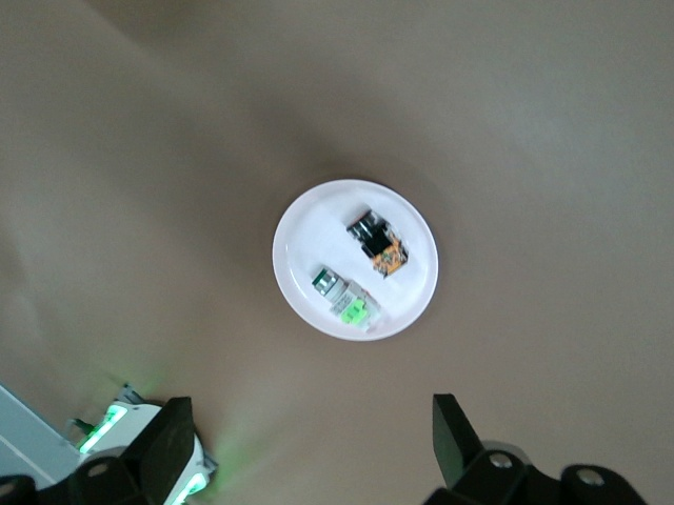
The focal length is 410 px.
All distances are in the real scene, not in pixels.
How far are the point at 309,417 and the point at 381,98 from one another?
1.351ft

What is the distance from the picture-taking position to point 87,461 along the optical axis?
0.105 meters

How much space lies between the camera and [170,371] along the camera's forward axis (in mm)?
587

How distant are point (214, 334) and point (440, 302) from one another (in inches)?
11.80

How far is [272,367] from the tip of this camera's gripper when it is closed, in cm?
39.5

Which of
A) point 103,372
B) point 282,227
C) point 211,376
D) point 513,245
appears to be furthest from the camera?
point 103,372

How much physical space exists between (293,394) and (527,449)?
0.297 metres

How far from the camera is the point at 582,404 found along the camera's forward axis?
45.0 centimetres

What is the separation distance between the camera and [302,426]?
1.833ft

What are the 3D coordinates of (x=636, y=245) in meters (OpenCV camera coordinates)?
(0.285, -0.008, 0.387)

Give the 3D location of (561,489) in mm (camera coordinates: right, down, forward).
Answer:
(54, 57, 97)

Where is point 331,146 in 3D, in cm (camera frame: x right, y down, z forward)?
(-0.9, -11.3, 42.9)

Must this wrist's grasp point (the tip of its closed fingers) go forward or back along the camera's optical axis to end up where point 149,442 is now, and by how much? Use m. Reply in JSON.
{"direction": "back", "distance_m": 0.047}

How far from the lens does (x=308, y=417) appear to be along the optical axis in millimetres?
551

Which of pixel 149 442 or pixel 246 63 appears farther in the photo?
pixel 246 63

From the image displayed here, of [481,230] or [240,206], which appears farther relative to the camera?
[240,206]

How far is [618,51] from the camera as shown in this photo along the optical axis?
0.344 meters

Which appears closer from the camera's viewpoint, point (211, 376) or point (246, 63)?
point (246, 63)

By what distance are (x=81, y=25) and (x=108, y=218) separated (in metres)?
0.224

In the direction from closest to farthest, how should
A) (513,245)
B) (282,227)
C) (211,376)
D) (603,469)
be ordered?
(603,469)
(513,245)
(282,227)
(211,376)

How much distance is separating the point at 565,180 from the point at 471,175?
0.086 m

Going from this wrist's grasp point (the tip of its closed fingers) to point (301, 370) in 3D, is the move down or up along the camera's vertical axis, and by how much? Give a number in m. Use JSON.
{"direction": "down", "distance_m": 0.092}

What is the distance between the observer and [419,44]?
1.244 feet

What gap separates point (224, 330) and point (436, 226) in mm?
306

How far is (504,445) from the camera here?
19.30 inches

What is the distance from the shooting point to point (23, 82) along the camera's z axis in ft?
1.628

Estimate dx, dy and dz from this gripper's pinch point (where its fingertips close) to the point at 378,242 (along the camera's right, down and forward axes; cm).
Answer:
(5.1, -7.2, 25.9)
